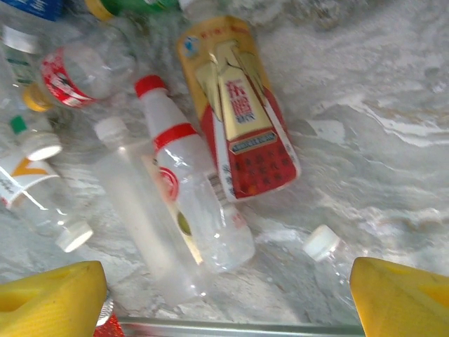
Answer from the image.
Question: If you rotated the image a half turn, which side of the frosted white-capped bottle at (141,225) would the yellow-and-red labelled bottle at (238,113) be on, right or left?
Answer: Left.

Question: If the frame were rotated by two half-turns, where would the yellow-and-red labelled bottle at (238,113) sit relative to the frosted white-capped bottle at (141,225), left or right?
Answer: Right.

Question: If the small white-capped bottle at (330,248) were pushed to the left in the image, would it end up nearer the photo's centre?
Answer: Yes.

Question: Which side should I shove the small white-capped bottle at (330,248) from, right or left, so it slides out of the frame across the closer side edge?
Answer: Left.

